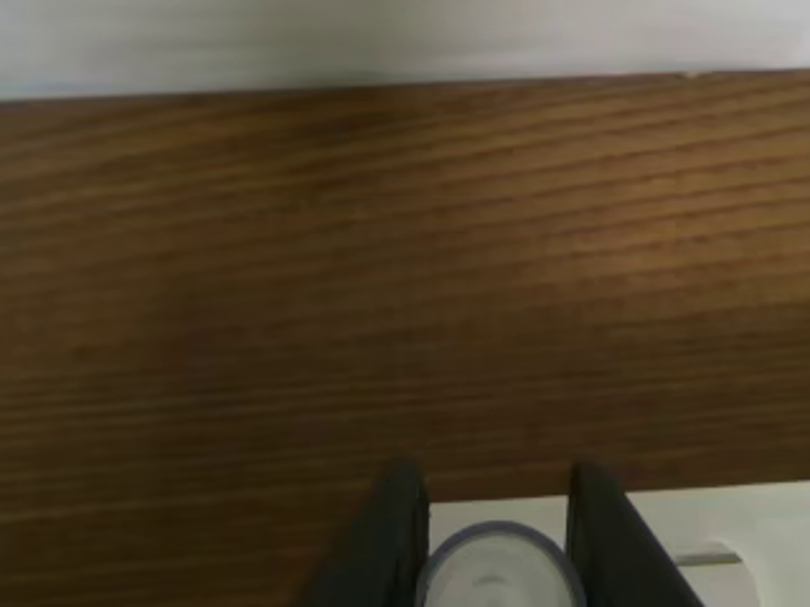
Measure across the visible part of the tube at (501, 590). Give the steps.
Physical span ≈ 1.5 cm
Opposite edges: (417, 590), (582, 590)
Span in pixels = 582 − 417 = 165 px
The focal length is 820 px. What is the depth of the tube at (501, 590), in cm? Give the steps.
Depth = focal length × physical span ÷ span in pixels = 820 × 1.5 ÷ 165 = 7.5 cm
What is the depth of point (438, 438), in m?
0.214
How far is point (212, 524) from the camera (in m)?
0.203
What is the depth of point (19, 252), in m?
0.236
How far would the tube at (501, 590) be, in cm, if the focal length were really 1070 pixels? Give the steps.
Depth = focal length × physical span ÷ span in pixels = 1070 × 1.5 ÷ 165 = 9.7 cm
